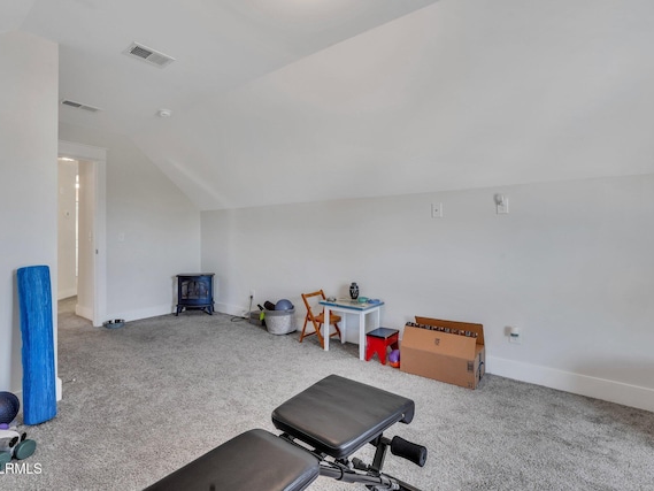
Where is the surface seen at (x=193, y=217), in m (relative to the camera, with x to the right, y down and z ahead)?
(-2.17, -0.45, 5.49)

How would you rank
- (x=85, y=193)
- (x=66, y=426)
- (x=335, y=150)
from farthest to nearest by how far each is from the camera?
(x=85, y=193), (x=335, y=150), (x=66, y=426)

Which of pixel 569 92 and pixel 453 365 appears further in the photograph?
pixel 453 365

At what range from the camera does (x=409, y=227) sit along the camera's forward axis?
3478mm

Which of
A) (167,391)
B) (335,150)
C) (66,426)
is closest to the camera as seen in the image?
(66,426)

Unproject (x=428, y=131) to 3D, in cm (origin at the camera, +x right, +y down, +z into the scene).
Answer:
(82, -92, 279)

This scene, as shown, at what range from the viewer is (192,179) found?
4903 millimetres

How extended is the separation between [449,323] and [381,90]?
82.8 inches

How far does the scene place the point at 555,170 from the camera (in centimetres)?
268

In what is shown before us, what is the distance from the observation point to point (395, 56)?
2.30 m

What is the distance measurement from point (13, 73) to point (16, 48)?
0.17 meters

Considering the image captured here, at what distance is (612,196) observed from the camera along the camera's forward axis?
2.55 m

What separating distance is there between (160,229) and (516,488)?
5.01 meters

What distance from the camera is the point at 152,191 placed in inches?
194

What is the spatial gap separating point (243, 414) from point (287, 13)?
2539 mm

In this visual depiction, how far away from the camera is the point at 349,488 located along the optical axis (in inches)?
64.9

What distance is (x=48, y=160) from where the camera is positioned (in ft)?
7.76

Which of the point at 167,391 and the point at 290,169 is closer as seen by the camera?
the point at 167,391

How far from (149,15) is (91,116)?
7.81 feet

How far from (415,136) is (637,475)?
249cm

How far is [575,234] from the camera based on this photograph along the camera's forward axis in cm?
267

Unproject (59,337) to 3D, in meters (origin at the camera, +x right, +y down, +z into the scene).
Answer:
(-3.08, 1.05, 3.84)

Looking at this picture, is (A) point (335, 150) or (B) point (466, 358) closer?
(B) point (466, 358)
